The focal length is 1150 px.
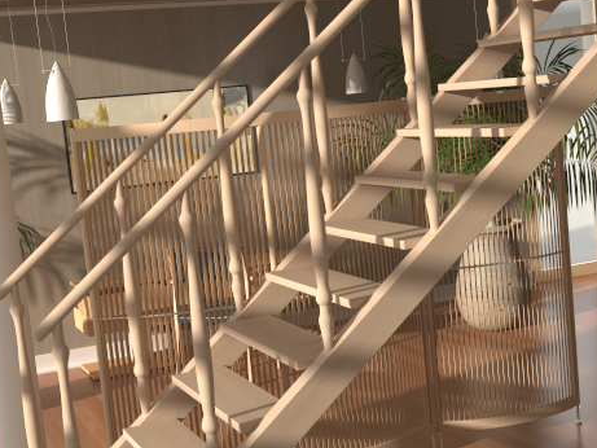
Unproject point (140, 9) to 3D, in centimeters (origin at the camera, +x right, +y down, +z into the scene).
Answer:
(-107, -146, 799)

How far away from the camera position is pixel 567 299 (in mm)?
5403

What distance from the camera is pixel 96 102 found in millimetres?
7922

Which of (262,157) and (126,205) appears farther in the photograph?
(262,157)

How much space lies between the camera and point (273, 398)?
3981 mm

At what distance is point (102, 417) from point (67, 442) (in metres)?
3.20

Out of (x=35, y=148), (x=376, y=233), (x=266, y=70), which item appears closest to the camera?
(x=376, y=233)

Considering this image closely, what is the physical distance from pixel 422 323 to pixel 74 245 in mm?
3447

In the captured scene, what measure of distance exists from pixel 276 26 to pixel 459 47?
4.92 feet

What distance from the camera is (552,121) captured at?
394 centimetres

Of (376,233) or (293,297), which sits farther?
(293,297)

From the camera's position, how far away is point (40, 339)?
339cm

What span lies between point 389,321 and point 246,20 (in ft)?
16.0

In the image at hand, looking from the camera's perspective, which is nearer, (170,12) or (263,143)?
(263,143)

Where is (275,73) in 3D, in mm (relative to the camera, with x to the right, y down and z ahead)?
(-163, -1089, 8366)

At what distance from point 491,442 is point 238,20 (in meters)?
4.03

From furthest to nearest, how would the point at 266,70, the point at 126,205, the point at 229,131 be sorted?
the point at 266,70
the point at 126,205
the point at 229,131

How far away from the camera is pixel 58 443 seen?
6.16 meters

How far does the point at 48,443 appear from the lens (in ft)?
20.3

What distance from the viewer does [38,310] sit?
789cm

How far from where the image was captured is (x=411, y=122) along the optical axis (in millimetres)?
4837

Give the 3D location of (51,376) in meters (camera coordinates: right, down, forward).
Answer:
(-1.63, 1.01, 7.78)

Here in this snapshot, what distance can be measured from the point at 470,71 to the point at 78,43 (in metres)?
3.76
